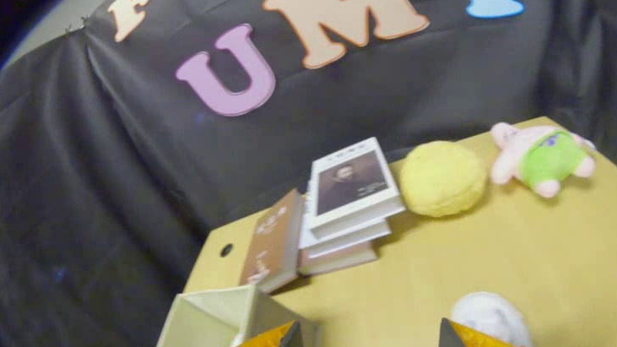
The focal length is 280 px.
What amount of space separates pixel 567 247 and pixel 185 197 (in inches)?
47.86

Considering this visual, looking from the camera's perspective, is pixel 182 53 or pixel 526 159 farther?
pixel 182 53

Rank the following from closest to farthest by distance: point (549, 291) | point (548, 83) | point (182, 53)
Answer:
point (549, 291) < point (548, 83) < point (182, 53)

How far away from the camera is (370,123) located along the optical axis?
2.718 ft

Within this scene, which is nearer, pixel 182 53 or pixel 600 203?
pixel 600 203

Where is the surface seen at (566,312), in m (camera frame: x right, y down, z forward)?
(0.324, 0.193, 0.191)

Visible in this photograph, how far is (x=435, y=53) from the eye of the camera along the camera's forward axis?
66.3 cm

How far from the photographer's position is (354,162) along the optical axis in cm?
62.0

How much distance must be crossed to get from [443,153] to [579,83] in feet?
2.099

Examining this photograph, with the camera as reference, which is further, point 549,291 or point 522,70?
point 522,70

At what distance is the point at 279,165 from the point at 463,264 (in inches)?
28.23

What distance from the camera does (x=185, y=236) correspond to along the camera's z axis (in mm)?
1031

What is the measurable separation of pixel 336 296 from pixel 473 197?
1.063 feet

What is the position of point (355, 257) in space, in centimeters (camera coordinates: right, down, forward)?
(8.4, 17.5, 48.2)

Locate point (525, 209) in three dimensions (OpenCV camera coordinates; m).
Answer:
(0.390, 0.060, 0.388)

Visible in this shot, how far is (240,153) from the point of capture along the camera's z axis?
0.965 meters

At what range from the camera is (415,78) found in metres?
0.720

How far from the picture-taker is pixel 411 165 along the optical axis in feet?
1.694

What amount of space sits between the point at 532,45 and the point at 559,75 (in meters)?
0.141

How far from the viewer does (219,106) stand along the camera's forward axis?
89.6 centimetres

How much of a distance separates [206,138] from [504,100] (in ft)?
3.218

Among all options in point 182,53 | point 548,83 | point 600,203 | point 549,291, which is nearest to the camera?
point 549,291

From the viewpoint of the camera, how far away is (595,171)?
34.2cm
